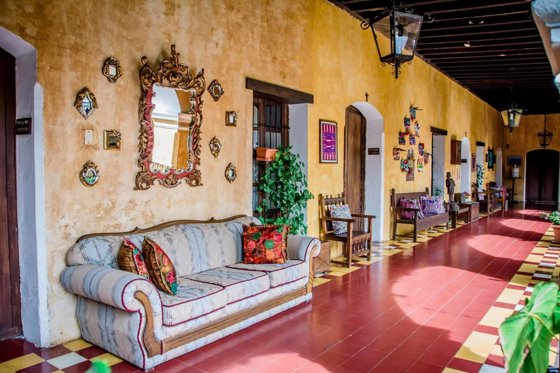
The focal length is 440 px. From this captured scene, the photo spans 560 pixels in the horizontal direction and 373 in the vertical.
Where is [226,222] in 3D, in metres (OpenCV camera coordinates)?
(-0.59, 0.39, 4.84)

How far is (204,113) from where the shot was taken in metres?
4.72

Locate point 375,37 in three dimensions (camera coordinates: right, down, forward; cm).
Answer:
(113, -175, 514)

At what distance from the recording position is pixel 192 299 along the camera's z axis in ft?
11.2

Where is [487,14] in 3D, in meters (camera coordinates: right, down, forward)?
(3.21, -2.66, 6.75)

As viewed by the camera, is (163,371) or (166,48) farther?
(166,48)

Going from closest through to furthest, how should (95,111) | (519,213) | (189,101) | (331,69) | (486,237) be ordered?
(95,111) < (189,101) < (331,69) < (486,237) < (519,213)

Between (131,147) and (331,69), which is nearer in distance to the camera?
(131,147)

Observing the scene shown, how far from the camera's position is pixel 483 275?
233 inches

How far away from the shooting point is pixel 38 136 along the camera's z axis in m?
3.38

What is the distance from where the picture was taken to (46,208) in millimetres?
3436

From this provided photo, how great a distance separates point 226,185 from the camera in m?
5.04

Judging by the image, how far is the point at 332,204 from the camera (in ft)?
22.3

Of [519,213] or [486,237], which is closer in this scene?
[486,237]

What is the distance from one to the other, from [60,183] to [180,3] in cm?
217

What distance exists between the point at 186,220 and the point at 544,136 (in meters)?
16.7

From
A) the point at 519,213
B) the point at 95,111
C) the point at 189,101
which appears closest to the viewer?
the point at 95,111

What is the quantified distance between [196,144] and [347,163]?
157 inches

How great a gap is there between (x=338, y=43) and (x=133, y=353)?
5493mm

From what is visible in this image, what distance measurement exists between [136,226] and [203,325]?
118 cm

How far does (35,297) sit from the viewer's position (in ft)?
11.5

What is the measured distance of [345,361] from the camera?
3.29 meters

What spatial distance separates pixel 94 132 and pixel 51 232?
90cm
